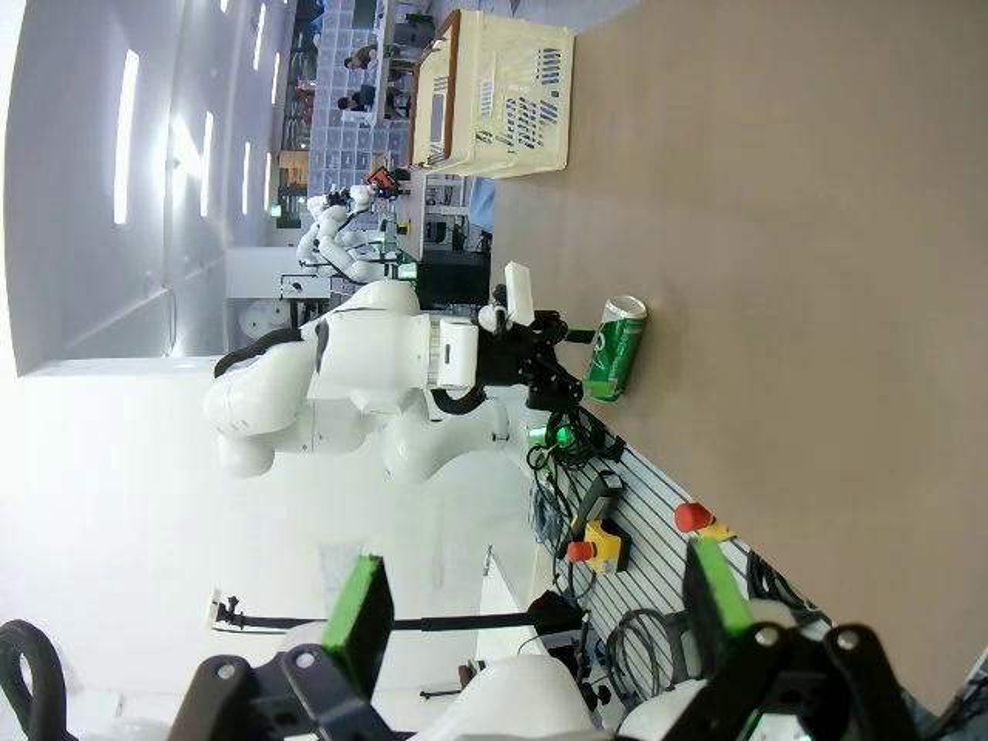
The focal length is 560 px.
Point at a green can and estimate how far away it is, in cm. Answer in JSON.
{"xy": [622, 324], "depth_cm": 66.2}
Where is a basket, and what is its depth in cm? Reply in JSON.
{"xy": [491, 76], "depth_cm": 78.4}
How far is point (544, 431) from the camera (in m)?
1.132
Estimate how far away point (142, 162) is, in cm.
307.2
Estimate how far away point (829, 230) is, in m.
0.391
